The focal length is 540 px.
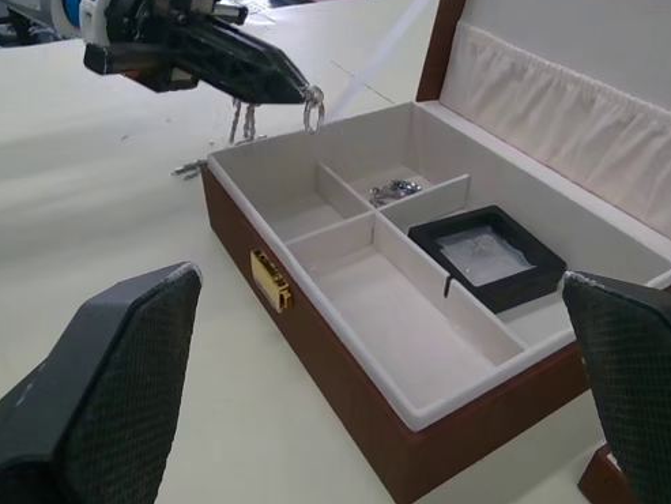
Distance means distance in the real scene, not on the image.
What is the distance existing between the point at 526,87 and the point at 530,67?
0.042 ft

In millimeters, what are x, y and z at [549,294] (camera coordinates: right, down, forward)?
(125, 25, 308)

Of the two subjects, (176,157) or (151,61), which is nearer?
(151,61)

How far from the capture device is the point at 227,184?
11.91 inches

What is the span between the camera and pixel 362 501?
0.224 metres

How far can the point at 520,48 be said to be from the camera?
1.112ft

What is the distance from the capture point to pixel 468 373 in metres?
0.265

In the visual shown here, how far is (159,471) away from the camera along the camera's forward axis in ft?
0.260

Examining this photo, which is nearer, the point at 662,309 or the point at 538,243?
the point at 662,309

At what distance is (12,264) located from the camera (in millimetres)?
341

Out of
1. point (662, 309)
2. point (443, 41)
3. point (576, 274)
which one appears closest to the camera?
point (662, 309)

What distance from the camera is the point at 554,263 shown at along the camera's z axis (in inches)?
12.03

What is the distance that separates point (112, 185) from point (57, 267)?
93 mm

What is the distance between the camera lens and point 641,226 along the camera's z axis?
0.287 meters

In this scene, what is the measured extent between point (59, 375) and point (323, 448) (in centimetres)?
19.7

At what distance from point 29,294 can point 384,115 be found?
0.262 meters

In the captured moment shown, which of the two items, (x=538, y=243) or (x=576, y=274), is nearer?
(x=576, y=274)

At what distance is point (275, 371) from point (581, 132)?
8.81 inches

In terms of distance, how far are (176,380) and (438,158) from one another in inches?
12.73

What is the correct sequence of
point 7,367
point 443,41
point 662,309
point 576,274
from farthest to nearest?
point 443,41, point 7,367, point 576,274, point 662,309

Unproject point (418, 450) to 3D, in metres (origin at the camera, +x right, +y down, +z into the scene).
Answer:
(0.031, 0.074, 0.197)

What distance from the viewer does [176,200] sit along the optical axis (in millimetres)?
394

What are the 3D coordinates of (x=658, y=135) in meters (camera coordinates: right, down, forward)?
(0.170, -0.061, 0.272)
